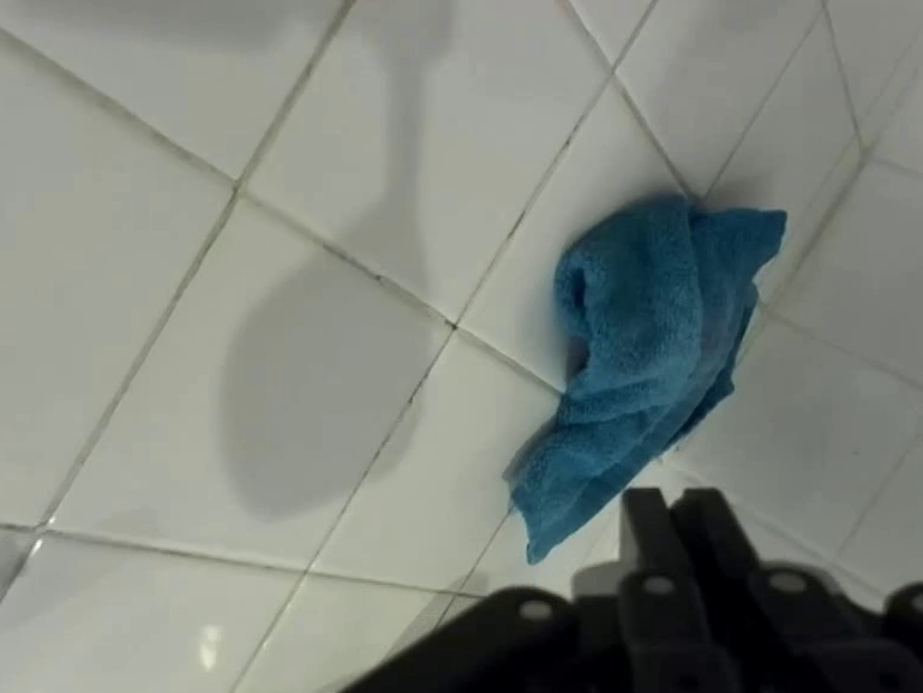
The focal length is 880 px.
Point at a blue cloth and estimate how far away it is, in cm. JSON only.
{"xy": [646, 348], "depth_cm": 37.3}
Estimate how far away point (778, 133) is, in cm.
44.1
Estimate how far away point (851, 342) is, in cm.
49.8
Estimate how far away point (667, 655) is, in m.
0.10
